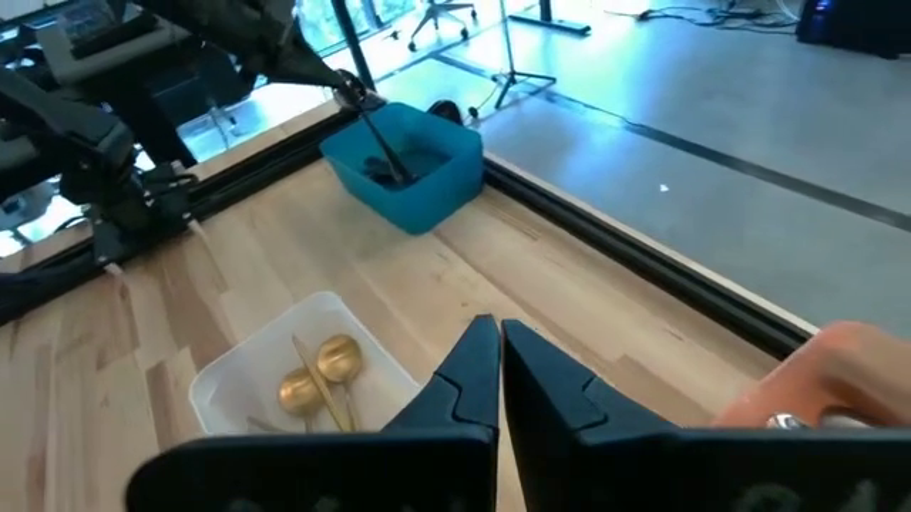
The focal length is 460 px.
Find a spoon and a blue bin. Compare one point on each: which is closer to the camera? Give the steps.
Spoon: pixel (299, 393), depth ≈ 37.1 cm
Blue bin: pixel (437, 148), depth ≈ 58.9 cm
Comparison: 37.1 < 58.9
Answer: spoon
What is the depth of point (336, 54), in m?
3.249
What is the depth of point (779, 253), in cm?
145.8
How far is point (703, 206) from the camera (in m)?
1.669
